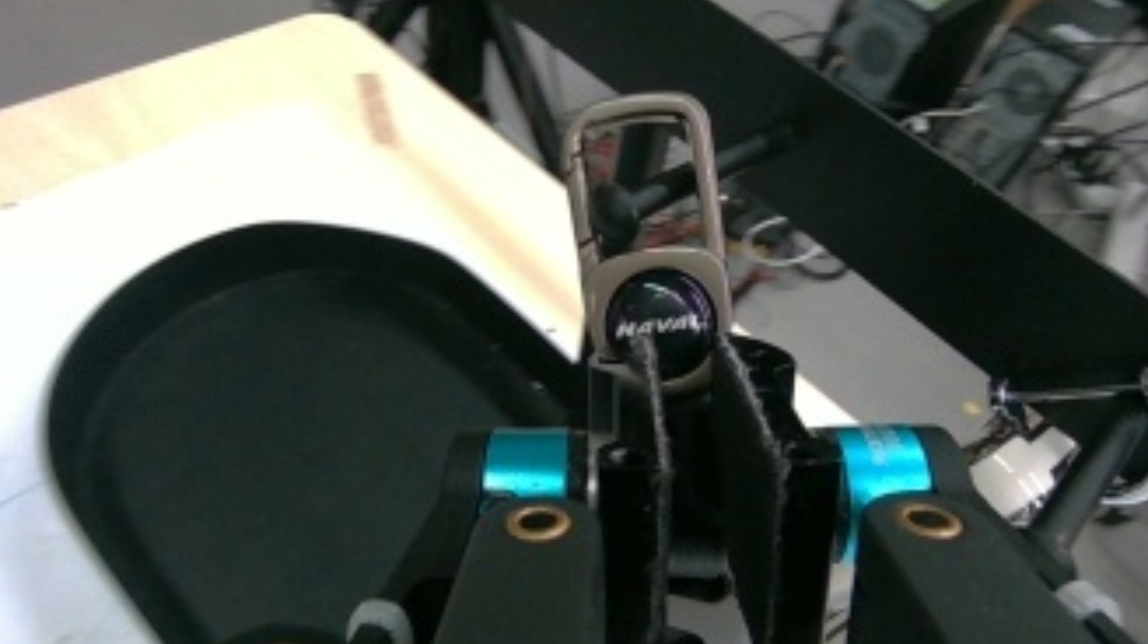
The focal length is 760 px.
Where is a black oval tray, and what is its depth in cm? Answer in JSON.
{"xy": [278, 376], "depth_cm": 28.5}
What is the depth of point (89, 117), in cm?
37.4
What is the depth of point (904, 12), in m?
1.178
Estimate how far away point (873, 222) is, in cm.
12.0
